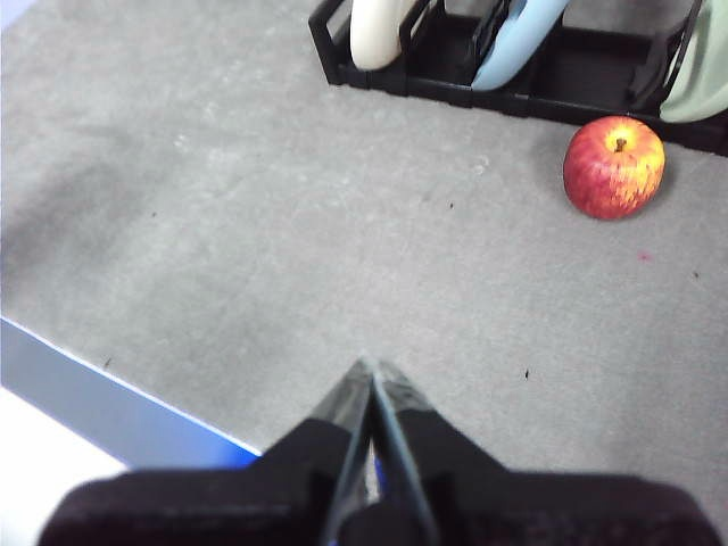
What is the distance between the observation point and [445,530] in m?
0.06

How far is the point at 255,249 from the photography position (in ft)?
1.55

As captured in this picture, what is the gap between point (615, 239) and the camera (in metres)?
0.41

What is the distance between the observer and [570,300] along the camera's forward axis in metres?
0.39

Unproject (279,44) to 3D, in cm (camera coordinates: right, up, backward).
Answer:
(-11.3, 27.4, -62.3)

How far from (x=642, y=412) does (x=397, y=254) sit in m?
0.21

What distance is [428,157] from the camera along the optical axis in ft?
1.60

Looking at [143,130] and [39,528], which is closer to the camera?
[39,528]

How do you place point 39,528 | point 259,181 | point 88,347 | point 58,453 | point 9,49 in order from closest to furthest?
point 39,528 < point 58,453 < point 88,347 < point 259,181 < point 9,49

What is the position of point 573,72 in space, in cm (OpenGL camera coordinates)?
(19.4, 19.3, -49.8)

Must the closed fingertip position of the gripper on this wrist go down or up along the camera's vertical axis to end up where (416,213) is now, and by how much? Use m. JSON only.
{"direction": "up", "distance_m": 0.078}

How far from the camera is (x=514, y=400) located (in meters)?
0.36

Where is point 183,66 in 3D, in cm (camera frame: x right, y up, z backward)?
(-23.4, 25.4, -63.8)

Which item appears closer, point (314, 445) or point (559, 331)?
point (314, 445)

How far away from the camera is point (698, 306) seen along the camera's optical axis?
0.37m

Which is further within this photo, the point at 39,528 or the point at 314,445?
the point at 39,528

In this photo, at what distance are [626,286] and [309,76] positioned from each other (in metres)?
0.40

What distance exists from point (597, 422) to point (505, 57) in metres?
0.29

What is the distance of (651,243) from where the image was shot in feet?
1.31

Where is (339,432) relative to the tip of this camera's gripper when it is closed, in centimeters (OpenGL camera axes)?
(-0.6, -0.3, 4.3)

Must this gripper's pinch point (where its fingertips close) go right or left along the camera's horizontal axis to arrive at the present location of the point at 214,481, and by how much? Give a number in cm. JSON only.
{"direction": "left", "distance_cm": 1.7}

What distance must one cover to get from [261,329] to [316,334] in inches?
1.97

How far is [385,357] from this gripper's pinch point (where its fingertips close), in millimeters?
266

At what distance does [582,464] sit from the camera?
333 mm

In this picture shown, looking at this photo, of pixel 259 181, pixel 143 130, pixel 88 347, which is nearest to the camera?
pixel 88 347

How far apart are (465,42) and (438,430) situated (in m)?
0.54

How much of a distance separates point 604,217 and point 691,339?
0.356 feet
